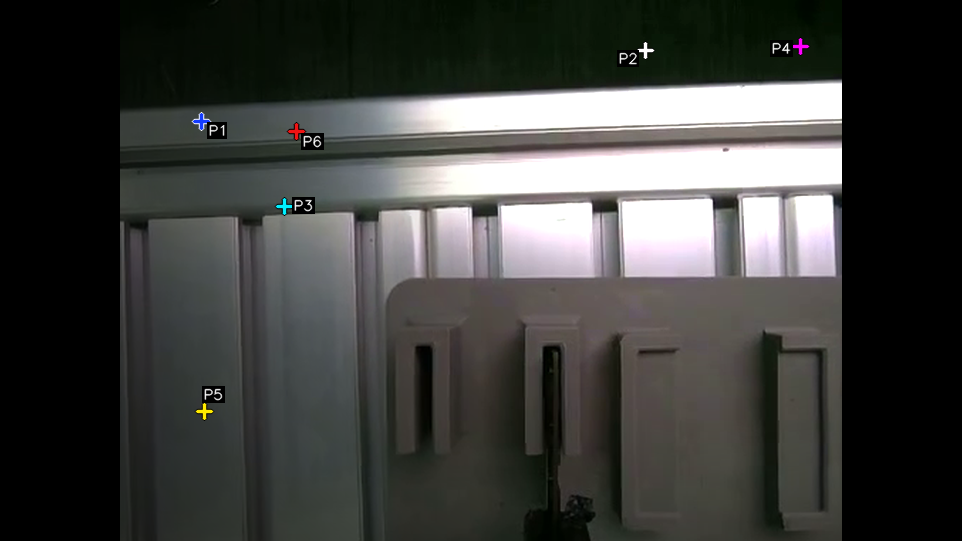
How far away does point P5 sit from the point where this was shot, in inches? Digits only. 7
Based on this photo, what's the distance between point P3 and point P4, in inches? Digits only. 42
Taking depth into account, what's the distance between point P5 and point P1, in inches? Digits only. 4
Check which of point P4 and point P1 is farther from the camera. point P4
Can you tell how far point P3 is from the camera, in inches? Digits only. 8
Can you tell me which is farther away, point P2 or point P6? point P2
